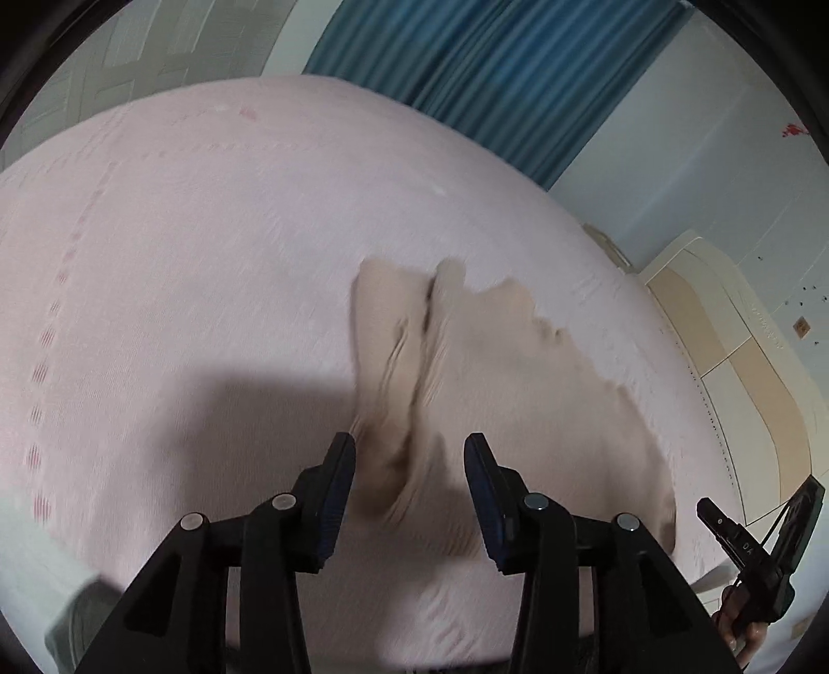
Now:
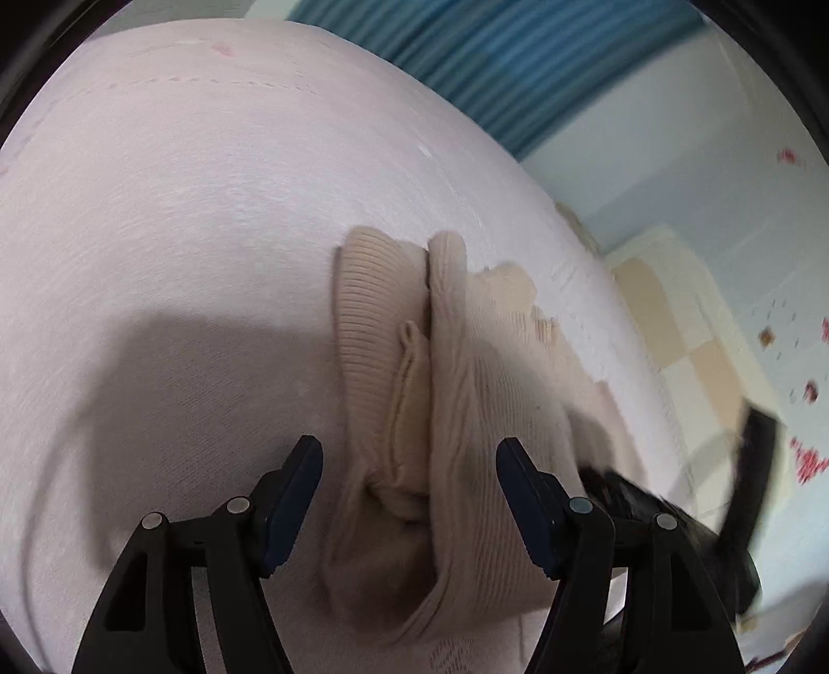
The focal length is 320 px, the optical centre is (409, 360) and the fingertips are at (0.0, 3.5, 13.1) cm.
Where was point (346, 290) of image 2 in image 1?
[359, 311]
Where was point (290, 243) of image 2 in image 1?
[319, 279]
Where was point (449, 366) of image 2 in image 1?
[435, 372]
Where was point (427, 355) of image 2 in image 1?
[421, 363]
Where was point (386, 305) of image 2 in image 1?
[386, 321]
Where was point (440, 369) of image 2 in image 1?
[428, 375]
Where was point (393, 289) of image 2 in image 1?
[394, 308]
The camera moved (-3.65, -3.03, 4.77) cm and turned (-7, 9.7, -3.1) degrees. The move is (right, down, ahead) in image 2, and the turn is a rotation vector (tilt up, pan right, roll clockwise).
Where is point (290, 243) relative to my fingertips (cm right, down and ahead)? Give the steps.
Match in image 1: (319, 279)
Lens distortion: too large to triangulate
Estimated depth ≈ 17.1 cm
Right of the camera ≈ -7.1 cm
Down from the camera ≈ -6.9 cm
From the fingertips = (right, down, depth) - fingertips = (-7.1, -6.9, 17.1) - (0.0, 3.5, 13.1) = (-7.1, -10.4, 4.0) cm
If I closed now, would that point be between the fingertips? no
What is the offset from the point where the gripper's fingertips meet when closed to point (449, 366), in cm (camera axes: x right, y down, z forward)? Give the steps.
Match in image 1: (435, 372)
Lens distortion: small
Corrected for the turn = (435, 372) rotated by (7, -9.7, 3.1) degrees = (381, 333)
Shift in x = 381 - 449 = -68 px
Pixels from centre = 381 - 409 = -28 px
Depth = (focal length × move right - pixels from centre × move ahead) / shift = (320 × (-3.65) - (-28) × 4.77) / (-68) = (-1168 - (-133.56)) / (-68) = -1034.44 / (-68) = 15.2 cm
Right of the camera = (x - centre x) × depth / focal length = (449 - 409) × 15.2 / 320 = 1.9 cm
Down from the camera = (y - centre y) × depth / focal length = (366 - 360) × 15.2 / 320 = 0.3 cm
From the fingertips = (right, down, depth) - fingertips = (1.9, 0.3, 15.2) - (0.0, 3.5, 13.1) = (1.9, -3.2, 2.1) cm
If I closed now, would that point be between the fingertips? no
